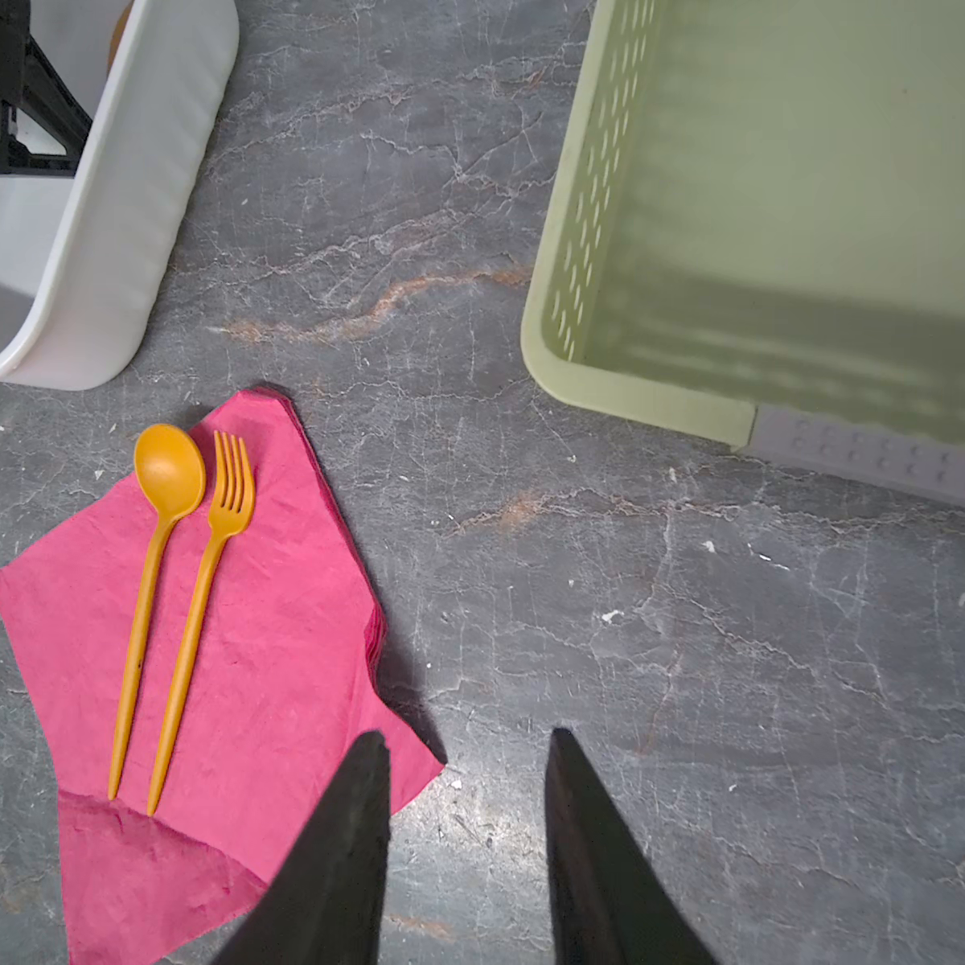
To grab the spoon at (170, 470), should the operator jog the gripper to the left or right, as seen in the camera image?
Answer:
Left
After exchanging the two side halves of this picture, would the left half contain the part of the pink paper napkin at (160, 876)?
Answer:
No
